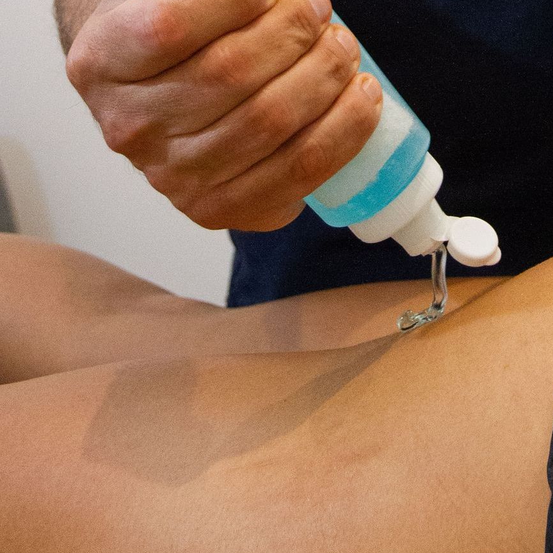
In this image, is the white bottle cap narrower than 0.02 m? (yes/no)
no

I need the length of the white bottle cap. Report lengths in m. Just the number.
0.054

